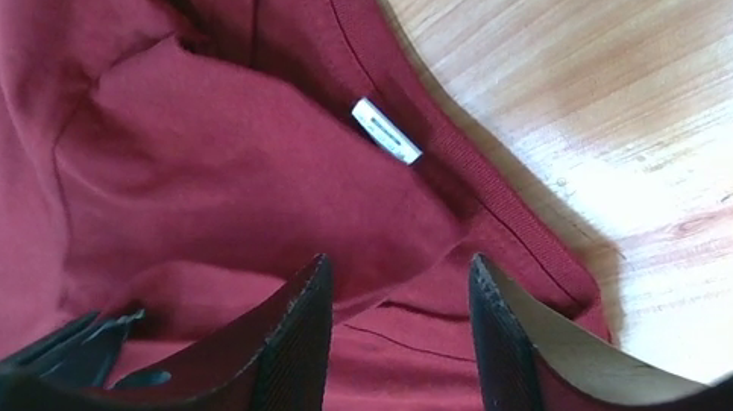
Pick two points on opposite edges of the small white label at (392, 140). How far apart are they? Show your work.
Real size ≈ 2.6 cm
Edges: (355, 105), (413, 160)
Size in the image = √((413 - 355)² + (160 - 105)²) = 80 px
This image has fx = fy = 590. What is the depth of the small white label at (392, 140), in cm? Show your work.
Depth = focal length × real size / size in the image = 590 × 2.6 / 80 = 19.2 cm
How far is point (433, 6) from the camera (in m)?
0.179
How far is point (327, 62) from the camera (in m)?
0.196
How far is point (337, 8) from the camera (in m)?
0.188
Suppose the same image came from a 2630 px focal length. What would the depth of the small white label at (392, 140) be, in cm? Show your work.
Depth = focal length × real size / size in the image = 2630 × 2.6 / 80 = 85.5 cm
